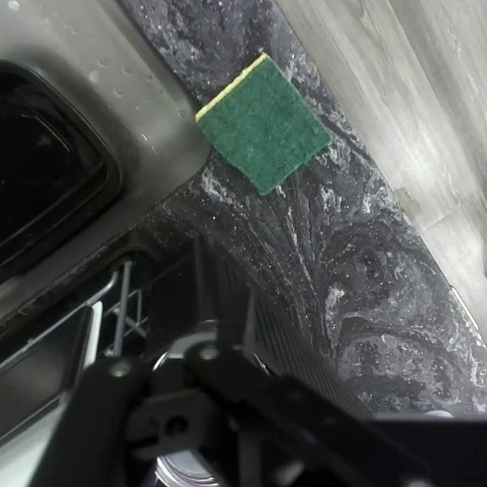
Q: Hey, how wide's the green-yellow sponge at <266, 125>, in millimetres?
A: 71mm
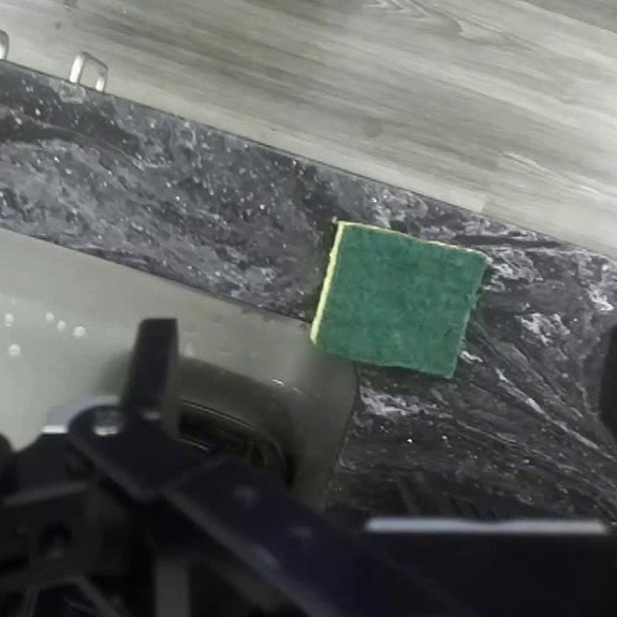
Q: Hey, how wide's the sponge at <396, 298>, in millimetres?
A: 81mm
